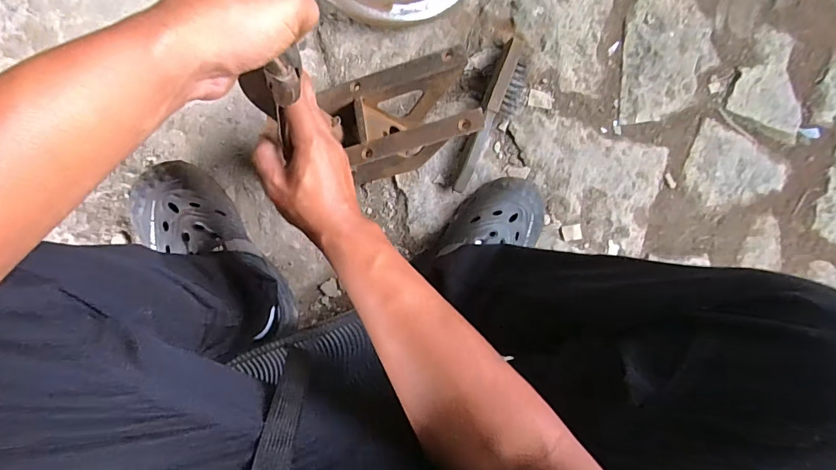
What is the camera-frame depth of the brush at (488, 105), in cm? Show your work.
Opposite edges: (521, 41), (458, 193)
Actual span across the view ≈ 23.7 cm
Apparent span = √((521 - 458)² + (193 - 41)²) = 165 px
Focal length ≈ 430 px
Depth = focal length × actual span / apparent span = 430 × 23.7 / 165 = 61.8 cm
